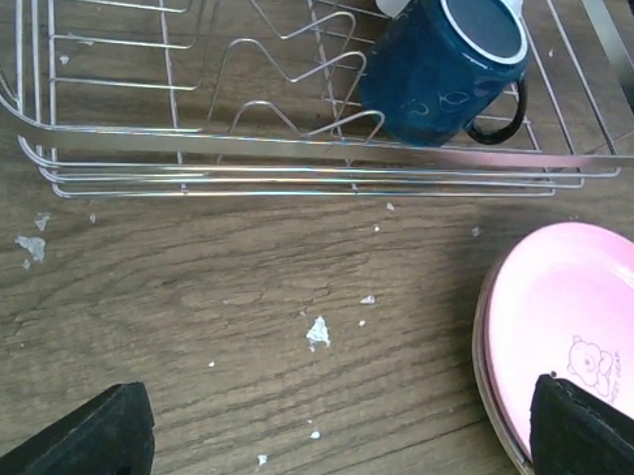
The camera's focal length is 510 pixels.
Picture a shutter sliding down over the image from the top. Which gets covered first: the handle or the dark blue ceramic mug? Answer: the dark blue ceramic mug
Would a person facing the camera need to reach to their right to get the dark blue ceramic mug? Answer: no
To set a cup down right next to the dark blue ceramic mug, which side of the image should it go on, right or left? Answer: right
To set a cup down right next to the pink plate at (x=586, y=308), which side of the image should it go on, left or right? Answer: right
